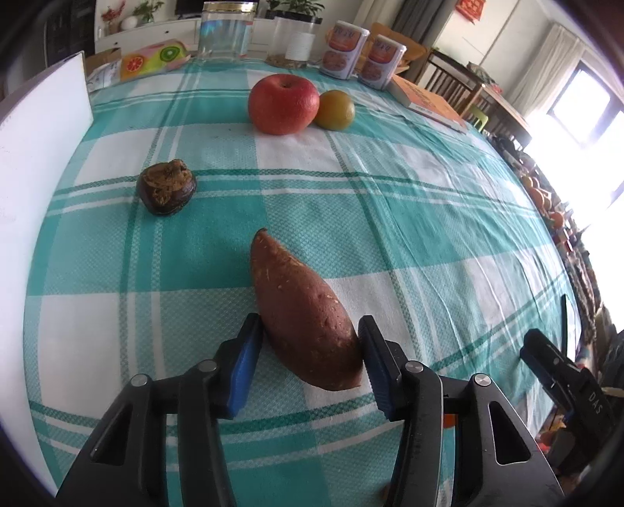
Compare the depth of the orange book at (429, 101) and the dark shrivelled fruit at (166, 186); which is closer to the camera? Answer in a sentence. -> For the orange book at (429, 101) versus the dark shrivelled fruit at (166, 186), closer to the camera is the dark shrivelled fruit.
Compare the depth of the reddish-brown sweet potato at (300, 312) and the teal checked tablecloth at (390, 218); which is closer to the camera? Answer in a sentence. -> For the reddish-brown sweet potato at (300, 312) versus the teal checked tablecloth at (390, 218), closer to the camera is the reddish-brown sweet potato.
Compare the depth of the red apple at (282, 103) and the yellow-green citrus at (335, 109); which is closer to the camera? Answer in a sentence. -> For the red apple at (282, 103) versus the yellow-green citrus at (335, 109), closer to the camera is the red apple.
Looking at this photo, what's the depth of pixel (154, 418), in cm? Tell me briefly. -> Pixel (154, 418) sits 5.2 cm from the camera.
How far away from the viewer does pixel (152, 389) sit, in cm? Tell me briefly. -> Measured from the camera, pixel (152, 389) is 6.1 cm away.
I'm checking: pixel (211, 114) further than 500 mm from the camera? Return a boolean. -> False
